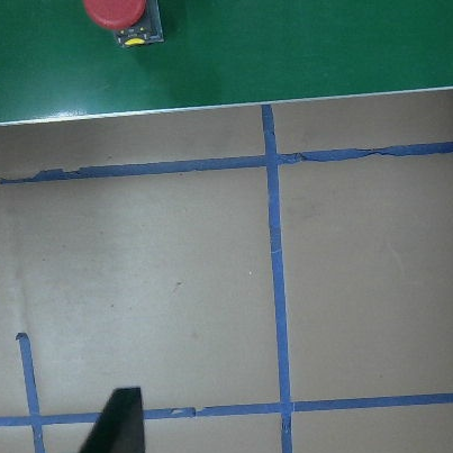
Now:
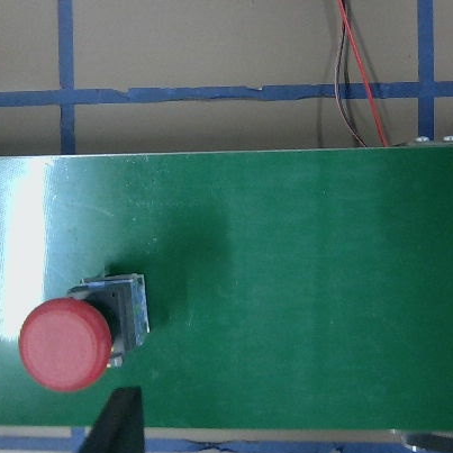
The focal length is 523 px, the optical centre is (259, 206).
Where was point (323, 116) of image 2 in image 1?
out of view
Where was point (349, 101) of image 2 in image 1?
out of view
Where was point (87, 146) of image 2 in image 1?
out of view
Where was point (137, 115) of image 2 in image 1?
out of view
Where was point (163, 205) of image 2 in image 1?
out of view
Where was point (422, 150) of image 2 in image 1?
out of view
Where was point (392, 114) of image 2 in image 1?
out of view
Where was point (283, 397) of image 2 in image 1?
out of view
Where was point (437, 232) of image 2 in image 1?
out of view
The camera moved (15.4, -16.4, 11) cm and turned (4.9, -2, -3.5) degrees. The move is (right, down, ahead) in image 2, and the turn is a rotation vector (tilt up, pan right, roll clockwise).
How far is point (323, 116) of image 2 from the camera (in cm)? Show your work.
Match in image 1: out of view, so can't triangulate
Estimated depth ≈ 34.1 cm
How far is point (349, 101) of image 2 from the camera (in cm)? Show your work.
Match in image 1: out of view, so can't triangulate
Estimated depth ≈ 34.0 cm
